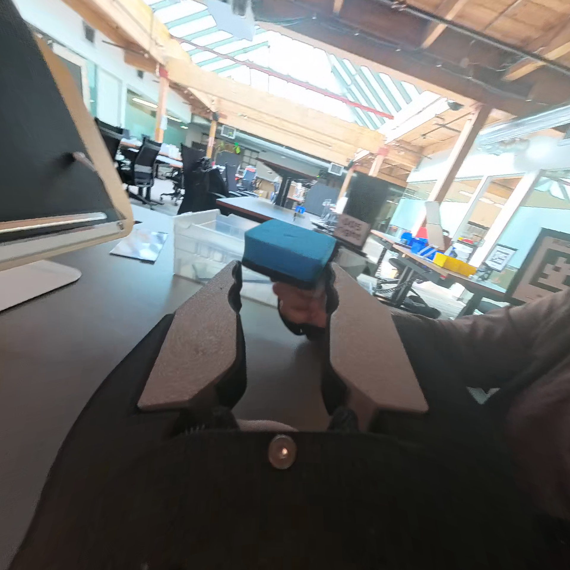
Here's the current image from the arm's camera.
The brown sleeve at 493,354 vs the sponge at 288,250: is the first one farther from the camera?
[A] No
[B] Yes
B
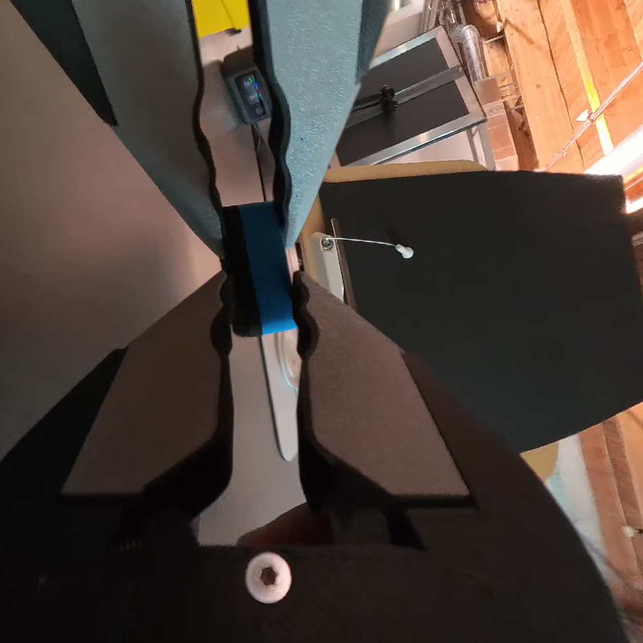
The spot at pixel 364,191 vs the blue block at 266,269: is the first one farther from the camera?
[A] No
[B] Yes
B
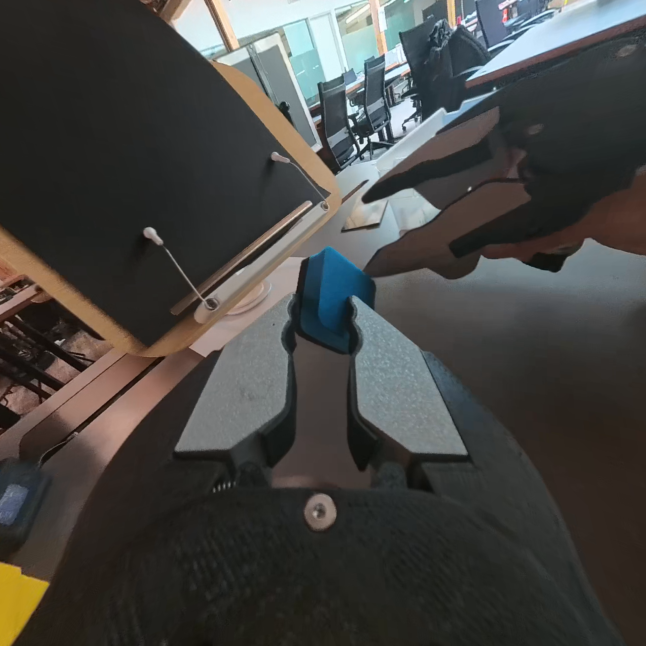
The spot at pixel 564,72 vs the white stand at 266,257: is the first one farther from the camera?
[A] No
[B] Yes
A
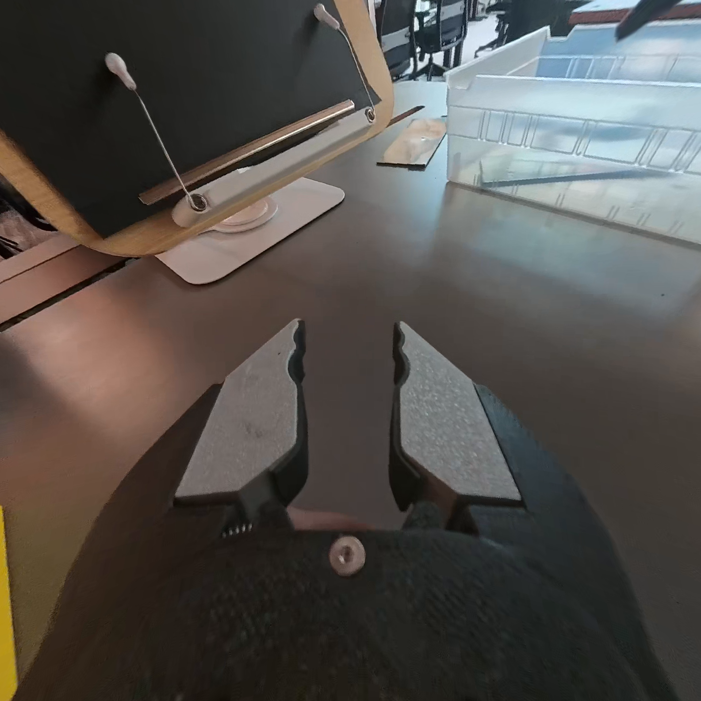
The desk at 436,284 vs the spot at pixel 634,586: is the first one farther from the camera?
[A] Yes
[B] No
A
